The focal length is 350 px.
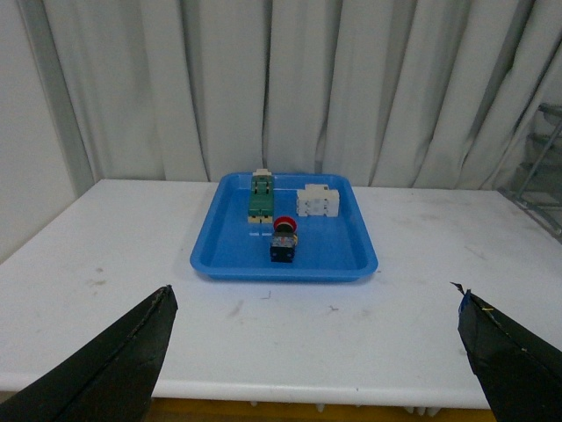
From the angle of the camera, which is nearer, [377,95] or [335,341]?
[335,341]

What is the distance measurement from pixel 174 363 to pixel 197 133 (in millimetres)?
449

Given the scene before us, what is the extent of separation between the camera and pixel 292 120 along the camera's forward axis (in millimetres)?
668

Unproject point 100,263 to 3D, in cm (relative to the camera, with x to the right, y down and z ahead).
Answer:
(-27.0, 7.0, 52.2)

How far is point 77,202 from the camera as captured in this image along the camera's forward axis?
0.68 meters

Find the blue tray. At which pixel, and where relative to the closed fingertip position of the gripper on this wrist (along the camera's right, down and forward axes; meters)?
(351,255), offset (0.101, 0.039, 0.443)

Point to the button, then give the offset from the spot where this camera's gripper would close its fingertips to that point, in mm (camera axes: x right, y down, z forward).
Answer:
(284,239), offset (-4, 13, 422)

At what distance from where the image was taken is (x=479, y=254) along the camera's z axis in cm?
56.2

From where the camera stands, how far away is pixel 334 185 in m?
0.71

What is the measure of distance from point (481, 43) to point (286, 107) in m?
0.34

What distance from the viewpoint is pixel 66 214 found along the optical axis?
0.64m

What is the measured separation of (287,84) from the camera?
2.060 ft

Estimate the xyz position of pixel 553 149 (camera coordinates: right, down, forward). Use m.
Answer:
(0.488, -0.119, 0.622)

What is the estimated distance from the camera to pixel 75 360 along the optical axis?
0.226 ft

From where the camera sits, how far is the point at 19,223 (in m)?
0.57

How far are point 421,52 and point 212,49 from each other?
0.36 m

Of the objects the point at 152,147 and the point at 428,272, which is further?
the point at 152,147

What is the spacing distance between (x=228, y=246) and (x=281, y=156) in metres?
0.25

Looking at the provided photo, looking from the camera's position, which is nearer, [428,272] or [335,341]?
[335,341]
